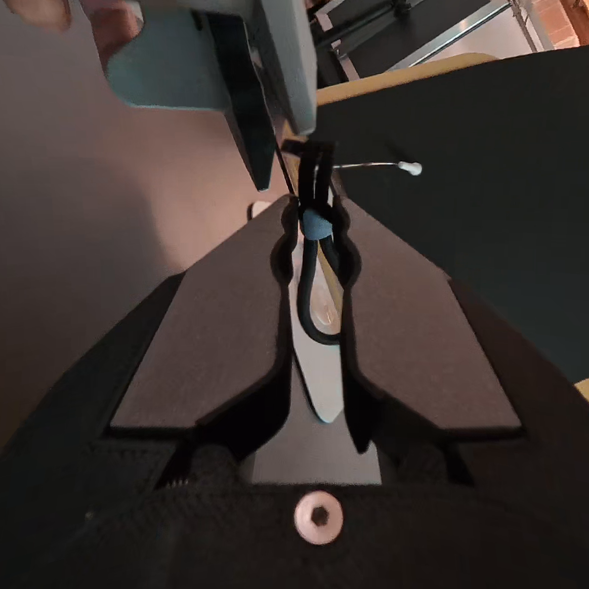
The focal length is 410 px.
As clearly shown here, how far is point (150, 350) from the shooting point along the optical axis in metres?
0.08

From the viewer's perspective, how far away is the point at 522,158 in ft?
1.12

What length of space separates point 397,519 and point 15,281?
18.8 cm

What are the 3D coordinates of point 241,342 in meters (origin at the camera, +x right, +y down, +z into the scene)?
(-0.010, 0.008, 0.081)

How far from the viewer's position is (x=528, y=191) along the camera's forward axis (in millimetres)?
340

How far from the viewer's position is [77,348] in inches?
7.89

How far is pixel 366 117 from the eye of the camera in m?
0.32

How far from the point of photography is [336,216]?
123 millimetres

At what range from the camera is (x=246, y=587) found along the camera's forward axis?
0.05 meters

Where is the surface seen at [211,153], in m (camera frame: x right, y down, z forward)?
(-0.074, -0.131, 0.359)

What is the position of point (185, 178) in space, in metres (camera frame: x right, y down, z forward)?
(-0.085, -0.093, 0.314)

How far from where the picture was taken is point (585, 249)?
1.138 feet

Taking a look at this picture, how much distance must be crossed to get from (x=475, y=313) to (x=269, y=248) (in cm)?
5.1

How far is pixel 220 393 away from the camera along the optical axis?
7.3cm

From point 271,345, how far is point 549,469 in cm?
4.8

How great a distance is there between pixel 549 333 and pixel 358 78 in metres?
0.63
